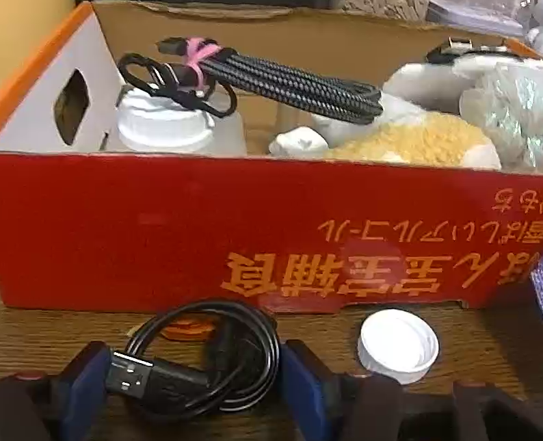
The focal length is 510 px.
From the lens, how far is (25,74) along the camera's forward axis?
0.194 meters

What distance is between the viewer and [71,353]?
0.550 feet

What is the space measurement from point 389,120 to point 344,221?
8.3 cm

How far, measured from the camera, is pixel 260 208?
15.9 cm

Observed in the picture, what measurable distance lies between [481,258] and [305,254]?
0.236ft

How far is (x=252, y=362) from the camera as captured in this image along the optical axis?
0.496 ft

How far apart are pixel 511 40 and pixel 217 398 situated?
361 millimetres

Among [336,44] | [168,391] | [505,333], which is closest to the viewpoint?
[168,391]

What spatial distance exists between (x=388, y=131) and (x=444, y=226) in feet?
0.191

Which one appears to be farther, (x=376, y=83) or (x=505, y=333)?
(x=376, y=83)

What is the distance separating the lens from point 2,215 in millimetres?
150

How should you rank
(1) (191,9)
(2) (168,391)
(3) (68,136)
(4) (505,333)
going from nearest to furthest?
(2) (168,391) < (4) (505,333) < (3) (68,136) < (1) (191,9)

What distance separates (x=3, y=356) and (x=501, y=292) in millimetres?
201

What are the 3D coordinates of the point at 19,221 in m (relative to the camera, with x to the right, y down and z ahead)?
(-0.082, 0.000, 0.152)

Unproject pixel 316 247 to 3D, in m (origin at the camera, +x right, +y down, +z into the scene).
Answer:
(0.016, 0.009, 0.173)

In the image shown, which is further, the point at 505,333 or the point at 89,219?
the point at 505,333

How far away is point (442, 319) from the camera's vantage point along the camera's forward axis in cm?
20.2

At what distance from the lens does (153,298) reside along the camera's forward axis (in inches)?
7.11

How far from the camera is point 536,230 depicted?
7.19 inches

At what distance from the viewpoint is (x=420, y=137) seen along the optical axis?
0.209m

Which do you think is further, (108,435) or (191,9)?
(191,9)

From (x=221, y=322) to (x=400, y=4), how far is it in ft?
1.416

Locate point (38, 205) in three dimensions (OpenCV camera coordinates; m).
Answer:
(-0.073, -0.005, 0.149)
